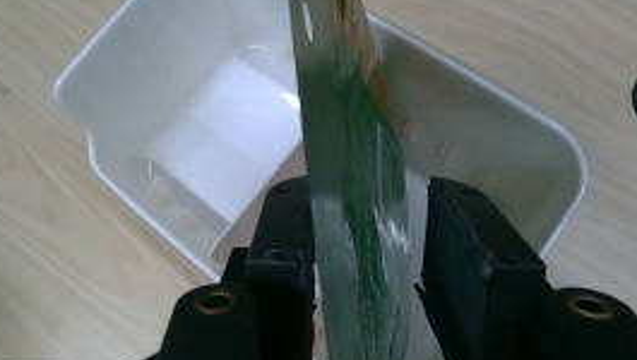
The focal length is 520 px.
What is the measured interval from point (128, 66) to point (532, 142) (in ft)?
0.681

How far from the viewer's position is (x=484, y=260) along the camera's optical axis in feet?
0.244

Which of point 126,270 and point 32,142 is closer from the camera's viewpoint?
point 126,270

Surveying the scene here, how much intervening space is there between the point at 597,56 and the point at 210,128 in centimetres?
24.3

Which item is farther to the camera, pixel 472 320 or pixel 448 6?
pixel 448 6

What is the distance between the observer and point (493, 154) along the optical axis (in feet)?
0.855

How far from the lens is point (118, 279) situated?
1.064ft

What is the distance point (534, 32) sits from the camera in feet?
1.065

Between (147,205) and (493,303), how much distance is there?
0.911 feet

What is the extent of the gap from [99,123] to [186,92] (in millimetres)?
63

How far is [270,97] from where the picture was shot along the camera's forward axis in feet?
1.115

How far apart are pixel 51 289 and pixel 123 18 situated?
18.1cm

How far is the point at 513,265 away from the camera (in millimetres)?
73

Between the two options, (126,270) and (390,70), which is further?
(126,270)

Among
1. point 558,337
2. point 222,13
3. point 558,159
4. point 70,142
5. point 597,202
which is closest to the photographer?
point 558,337

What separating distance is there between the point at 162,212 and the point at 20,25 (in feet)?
0.679

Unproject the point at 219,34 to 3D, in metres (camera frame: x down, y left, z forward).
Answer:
(-0.090, 0.061, 0.325)

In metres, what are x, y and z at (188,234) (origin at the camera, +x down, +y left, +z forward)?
(0.033, 0.079, 0.320)

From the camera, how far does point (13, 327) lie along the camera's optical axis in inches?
12.91

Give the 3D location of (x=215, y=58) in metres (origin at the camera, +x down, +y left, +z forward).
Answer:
(-0.078, 0.066, 0.336)

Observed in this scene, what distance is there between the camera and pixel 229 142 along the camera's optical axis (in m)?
0.335

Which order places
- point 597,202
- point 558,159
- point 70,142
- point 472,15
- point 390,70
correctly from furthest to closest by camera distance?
point 70,142
point 472,15
point 597,202
point 390,70
point 558,159

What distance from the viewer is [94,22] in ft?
1.273
